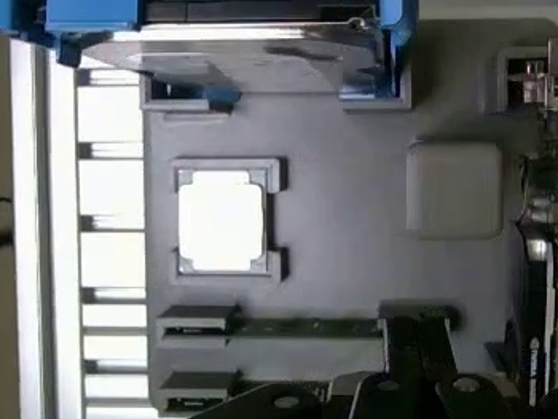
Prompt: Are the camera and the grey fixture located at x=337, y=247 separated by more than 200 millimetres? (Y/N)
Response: Y

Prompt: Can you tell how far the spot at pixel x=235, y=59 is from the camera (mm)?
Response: Depth: 216 millimetres.

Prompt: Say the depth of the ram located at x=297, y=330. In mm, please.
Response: Estimated at 333 millimetres.

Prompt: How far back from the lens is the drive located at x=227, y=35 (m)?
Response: Roughly 0.180 metres from the viewpoint.

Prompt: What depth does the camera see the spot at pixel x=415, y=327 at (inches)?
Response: It's about 5.8 inches away.

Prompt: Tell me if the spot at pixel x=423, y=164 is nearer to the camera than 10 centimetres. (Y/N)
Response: N

